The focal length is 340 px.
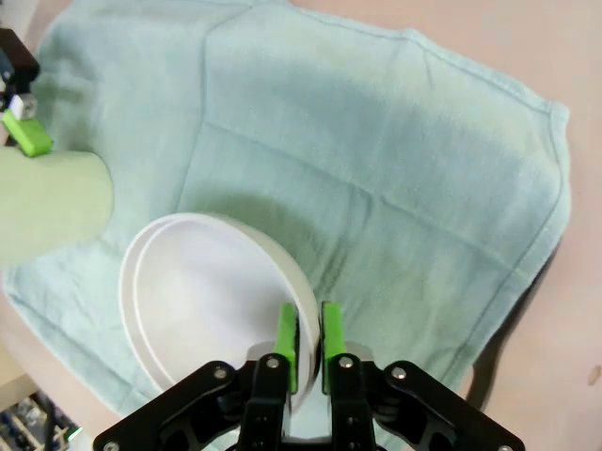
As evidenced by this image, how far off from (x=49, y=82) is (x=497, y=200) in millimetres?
347

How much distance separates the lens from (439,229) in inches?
6.45

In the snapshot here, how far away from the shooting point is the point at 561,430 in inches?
6.37

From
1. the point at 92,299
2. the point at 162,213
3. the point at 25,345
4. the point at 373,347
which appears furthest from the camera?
the point at 25,345

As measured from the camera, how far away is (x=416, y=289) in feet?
0.573

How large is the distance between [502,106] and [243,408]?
0.182 metres

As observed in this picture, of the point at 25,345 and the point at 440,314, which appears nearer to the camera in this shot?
the point at 440,314

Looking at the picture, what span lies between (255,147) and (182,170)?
5.3cm

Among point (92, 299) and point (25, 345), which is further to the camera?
point (25, 345)

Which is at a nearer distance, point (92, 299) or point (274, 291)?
point (274, 291)

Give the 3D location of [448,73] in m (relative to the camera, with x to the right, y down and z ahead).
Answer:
(0.075, -0.084, 0.156)

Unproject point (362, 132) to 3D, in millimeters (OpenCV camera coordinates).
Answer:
(28, -49, 159)

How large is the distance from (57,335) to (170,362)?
172 millimetres

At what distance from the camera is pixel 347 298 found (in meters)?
0.185

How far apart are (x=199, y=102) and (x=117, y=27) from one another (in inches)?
4.12

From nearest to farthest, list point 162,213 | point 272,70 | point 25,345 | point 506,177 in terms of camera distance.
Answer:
1. point 506,177
2. point 272,70
3. point 162,213
4. point 25,345

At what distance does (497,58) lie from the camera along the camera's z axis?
0.147 metres

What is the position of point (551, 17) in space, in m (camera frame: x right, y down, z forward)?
(0.142, -0.125, 0.130)

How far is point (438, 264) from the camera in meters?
0.169

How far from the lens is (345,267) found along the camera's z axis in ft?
0.604

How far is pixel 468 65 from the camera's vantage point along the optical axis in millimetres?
152

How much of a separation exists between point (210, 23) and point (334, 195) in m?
0.125

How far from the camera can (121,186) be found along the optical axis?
0.218 meters
